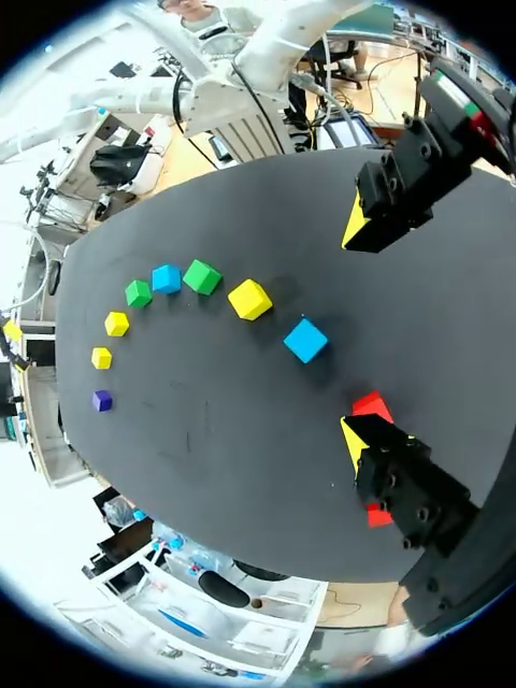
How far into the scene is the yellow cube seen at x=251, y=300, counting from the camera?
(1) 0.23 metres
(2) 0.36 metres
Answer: (1)
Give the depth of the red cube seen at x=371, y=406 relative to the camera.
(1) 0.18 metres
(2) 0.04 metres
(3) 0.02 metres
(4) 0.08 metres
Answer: (1)
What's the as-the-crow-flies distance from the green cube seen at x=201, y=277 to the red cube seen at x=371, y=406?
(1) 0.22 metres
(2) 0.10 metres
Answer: (1)
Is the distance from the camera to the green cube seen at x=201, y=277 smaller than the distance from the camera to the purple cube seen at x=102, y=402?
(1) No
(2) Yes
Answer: (2)
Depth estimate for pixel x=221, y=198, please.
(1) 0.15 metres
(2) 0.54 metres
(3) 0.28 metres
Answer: (3)
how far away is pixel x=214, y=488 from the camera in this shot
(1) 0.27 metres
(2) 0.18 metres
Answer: (1)
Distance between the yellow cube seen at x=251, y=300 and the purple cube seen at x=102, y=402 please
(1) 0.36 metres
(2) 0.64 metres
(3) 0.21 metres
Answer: (1)
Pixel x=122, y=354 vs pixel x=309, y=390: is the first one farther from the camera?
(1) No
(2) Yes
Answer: (2)
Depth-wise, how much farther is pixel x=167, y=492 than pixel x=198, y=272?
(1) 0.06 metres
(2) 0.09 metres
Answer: (1)
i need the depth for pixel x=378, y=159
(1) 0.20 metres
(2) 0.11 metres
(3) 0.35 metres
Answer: (1)
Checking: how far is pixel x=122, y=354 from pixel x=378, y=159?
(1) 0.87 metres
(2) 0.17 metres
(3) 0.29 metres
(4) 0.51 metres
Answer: (4)
